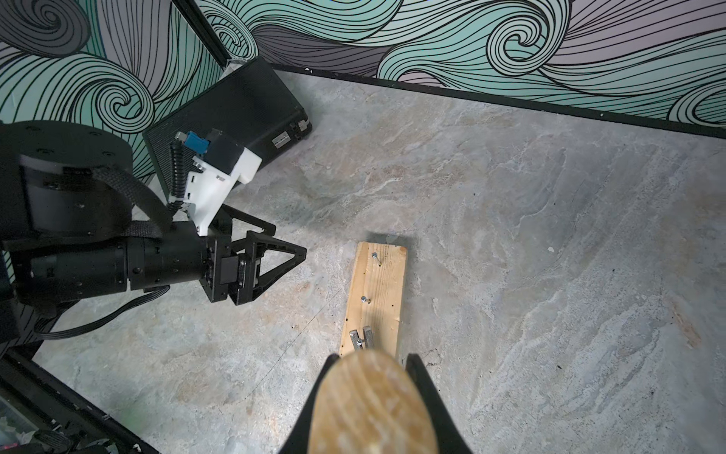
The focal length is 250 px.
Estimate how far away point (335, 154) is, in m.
0.519
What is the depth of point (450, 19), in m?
0.455
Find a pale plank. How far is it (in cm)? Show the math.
Pixel: (382, 276)
Opposite edges: (348, 297), (401, 302)
Apparent size = √((401 - 348)² + (302 - 297)²) = 53 px
Real size ≈ 7.9 cm
Depth = focal length · real size / apparent size = 250 · 7.9 / 53 = 37.3 cm
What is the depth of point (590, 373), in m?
0.338
